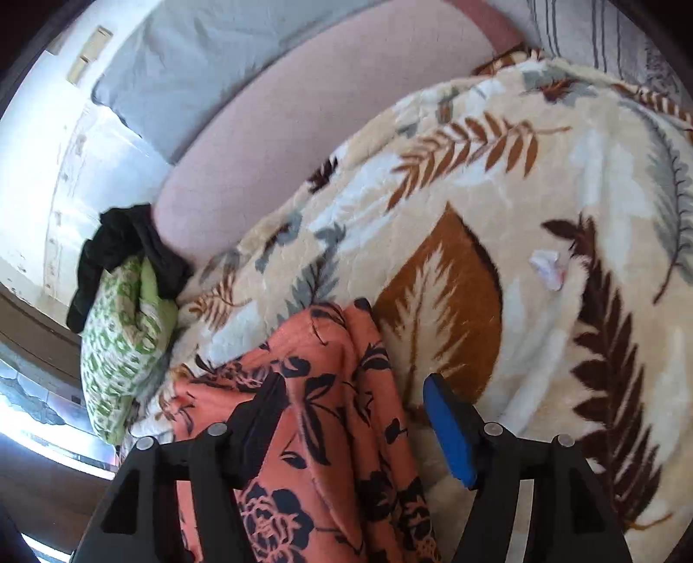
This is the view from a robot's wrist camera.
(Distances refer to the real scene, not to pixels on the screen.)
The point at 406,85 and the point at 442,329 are 0.317m apart.
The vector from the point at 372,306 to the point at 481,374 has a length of 0.097m.
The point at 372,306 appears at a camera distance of 0.205m.
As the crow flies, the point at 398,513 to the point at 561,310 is 0.143m.
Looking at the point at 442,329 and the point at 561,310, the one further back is the point at 442,329.
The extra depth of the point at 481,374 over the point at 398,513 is 0.034m.
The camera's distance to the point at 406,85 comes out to 0.254m.
